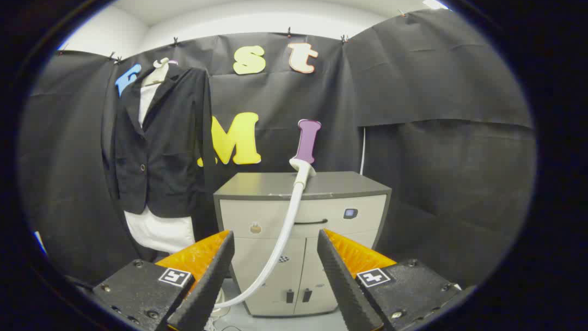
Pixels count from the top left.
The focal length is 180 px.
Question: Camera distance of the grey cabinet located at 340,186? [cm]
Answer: 55.7 cm

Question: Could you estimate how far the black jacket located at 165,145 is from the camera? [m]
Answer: 0.462 m

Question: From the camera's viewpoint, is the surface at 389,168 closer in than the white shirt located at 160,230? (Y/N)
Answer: N

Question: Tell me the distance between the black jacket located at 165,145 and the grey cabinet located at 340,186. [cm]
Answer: 59.9 cm

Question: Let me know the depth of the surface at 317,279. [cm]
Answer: 54.7 cm

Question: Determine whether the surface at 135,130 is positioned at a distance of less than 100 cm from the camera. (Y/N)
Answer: Y

